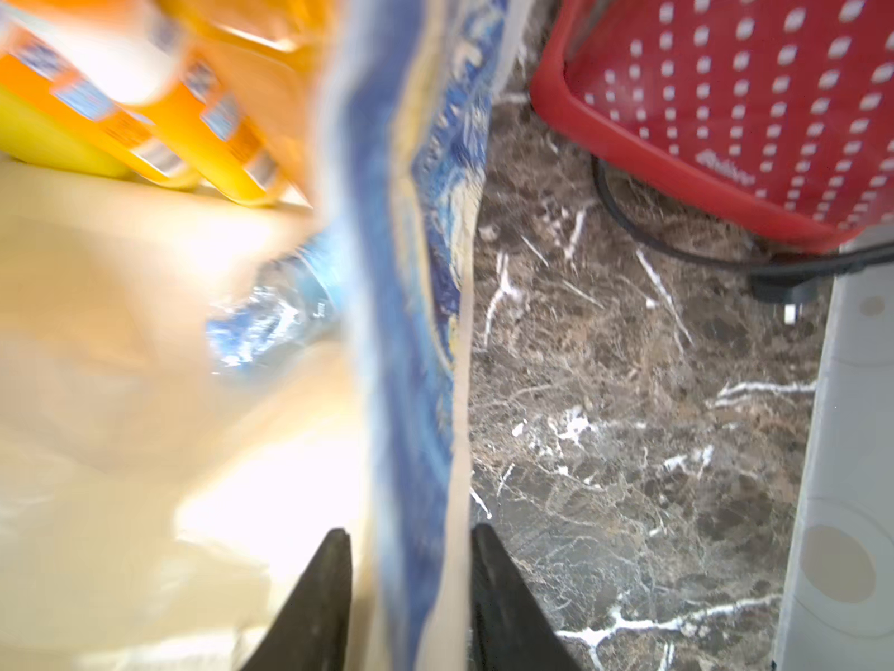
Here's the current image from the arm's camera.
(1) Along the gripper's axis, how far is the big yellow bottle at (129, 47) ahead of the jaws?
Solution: 7.9 cm ahead.
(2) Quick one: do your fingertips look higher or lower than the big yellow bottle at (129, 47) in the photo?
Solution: The fingertips are lower in the photo.
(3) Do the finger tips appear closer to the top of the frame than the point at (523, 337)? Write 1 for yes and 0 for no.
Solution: 0.
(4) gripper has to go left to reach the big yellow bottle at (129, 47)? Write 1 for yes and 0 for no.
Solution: 1
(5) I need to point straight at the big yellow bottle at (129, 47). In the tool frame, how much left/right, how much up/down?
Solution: Shift 8.9 cm to the left and 11.0 cm up.
